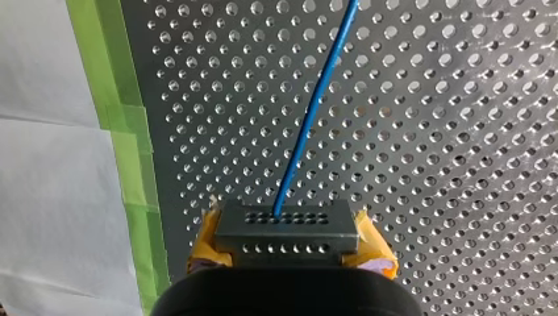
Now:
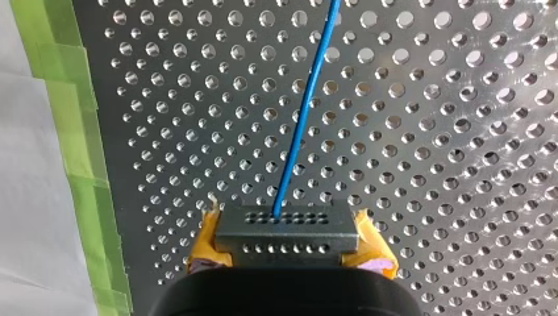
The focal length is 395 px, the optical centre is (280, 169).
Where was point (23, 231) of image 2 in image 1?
[80, 250]
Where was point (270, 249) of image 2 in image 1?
moved
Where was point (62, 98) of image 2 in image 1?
[124, 144]
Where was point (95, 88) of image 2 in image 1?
[151, 137]
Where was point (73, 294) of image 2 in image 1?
[122, 301]
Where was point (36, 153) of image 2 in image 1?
[98, 186]
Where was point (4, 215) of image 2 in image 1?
[64, 237]
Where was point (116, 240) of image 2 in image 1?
[162, 254]
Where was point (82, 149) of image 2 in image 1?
[138, 183]
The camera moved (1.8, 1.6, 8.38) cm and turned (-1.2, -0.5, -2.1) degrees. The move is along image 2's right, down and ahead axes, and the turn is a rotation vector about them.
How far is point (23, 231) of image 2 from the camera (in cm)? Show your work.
Match in image 1: (80, 250)
Lens distortion: small
With the camera's turn undone = (80, 250) rotated by (1.2, 0.5, 2.1) degrees = (82, 234)
Disparity in x = 82 - 23 = 59 px
Pixels from centre = 82 - 280 = -198 px
Depth = (focal length × move right - pixels from centre × move ahead) / disparity = (395 × 1.8 - (-198) × 8.38) / 59 = (711 - (-1659.24)) / 59 = 2370.24 / 59 = 40.2 cm
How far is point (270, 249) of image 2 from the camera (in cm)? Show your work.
Match in image 1: it moved, so can't triangulate
Depth ≈ 11.4 cm
